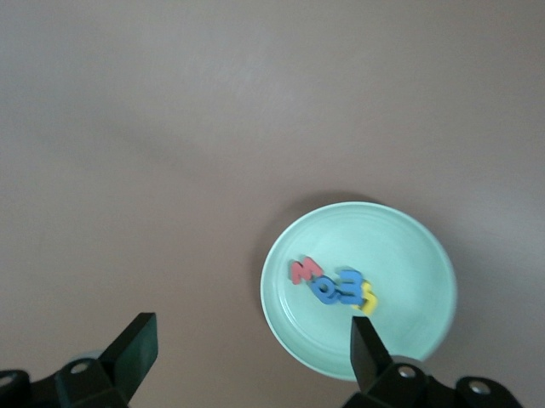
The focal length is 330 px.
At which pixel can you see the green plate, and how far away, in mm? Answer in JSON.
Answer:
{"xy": [400, 246], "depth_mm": 351}

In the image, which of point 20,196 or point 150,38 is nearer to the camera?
point 150,38

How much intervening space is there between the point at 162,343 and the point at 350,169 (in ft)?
1.046

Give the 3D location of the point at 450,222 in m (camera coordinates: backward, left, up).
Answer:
(-0.346, -0.186, -0.015)

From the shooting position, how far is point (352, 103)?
34.1 centimetres

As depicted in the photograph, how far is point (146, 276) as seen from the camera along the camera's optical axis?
16.05 inches

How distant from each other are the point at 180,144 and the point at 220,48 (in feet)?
0.372

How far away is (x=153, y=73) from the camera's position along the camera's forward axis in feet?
1.196

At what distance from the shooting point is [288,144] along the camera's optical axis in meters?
0.357

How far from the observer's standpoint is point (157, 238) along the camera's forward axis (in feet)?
1.303

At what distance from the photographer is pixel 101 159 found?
1.279 feet

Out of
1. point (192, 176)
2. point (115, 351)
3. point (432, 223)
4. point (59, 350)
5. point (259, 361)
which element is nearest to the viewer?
point (115, 351)

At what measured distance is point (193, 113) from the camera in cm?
36.6

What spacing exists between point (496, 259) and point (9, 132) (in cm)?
58.1

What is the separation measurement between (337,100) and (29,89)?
36.0 centimetres

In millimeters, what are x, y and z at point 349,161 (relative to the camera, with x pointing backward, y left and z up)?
(-351, -79, 50)

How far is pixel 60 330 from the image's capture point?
438 millimetres

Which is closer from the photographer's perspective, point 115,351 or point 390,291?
point 115,351
